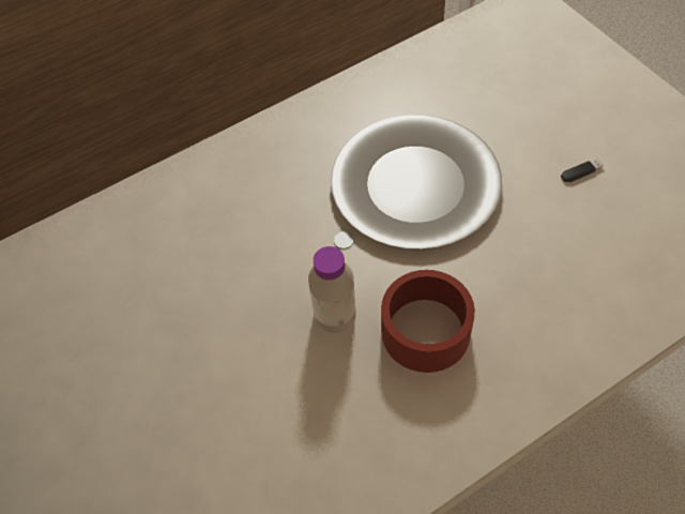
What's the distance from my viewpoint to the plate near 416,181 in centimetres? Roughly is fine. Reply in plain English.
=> The camera is separated from the plate near 416,181 by 91 centimetres.
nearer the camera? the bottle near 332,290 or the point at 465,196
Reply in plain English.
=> Looking at the bottle near 332,290 and the point at 465,196, the camera sits closer to the bottle near 332,290.
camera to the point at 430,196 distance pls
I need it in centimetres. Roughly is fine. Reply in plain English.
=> The point at 430,196 sits 89 centimetres from the camera.
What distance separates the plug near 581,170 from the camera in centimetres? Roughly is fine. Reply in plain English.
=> As far as I can tell, the plug near 581,170 is 90 centimetres from the camera.
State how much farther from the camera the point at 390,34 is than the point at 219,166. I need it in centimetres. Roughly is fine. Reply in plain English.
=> The distance from the camera to the point at 390,34 exceeds that to the point at 219,166 by 39 centimetres.
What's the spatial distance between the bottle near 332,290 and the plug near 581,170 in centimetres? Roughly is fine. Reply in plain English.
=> The estimated distance from the plug near 581,170 to the bottle near 332,290 is 35 centimetres.
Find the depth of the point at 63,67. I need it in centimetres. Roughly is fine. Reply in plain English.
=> In this image, the depth of the point at 63,67 is roughly 102 centimetres.
